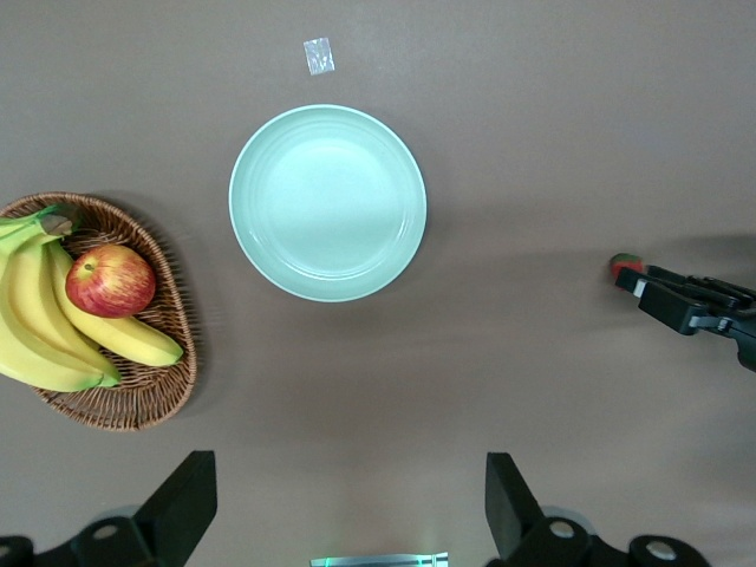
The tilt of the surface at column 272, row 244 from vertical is 68°.
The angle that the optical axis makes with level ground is 71°.
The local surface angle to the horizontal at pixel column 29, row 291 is 52°.
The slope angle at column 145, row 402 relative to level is 33°.
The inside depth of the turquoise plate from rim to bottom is 0.020 metres.
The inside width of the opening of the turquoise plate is 0.187 metres.
